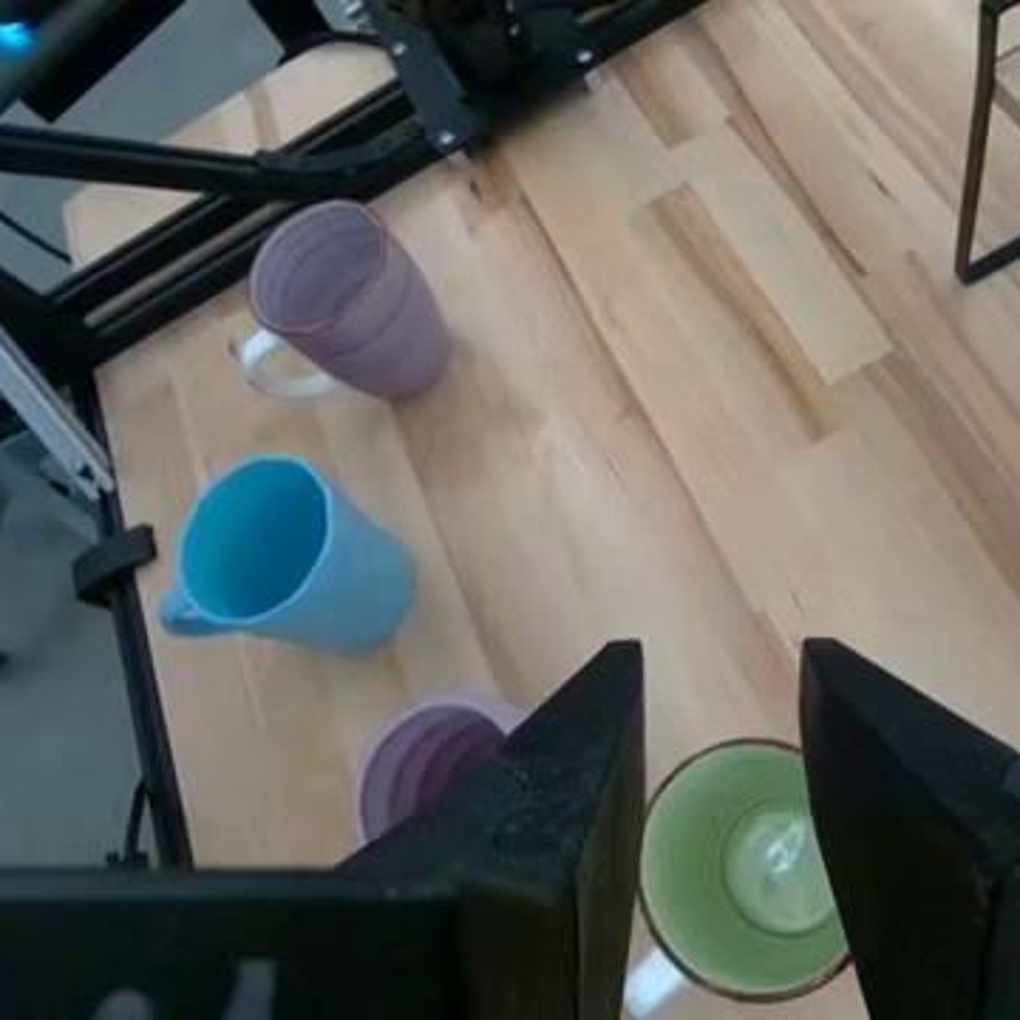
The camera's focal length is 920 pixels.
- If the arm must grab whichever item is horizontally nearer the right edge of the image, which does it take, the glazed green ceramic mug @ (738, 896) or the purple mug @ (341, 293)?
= the glazed green ceramic mug
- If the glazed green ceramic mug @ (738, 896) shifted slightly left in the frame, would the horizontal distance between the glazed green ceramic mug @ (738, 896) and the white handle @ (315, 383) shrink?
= yes
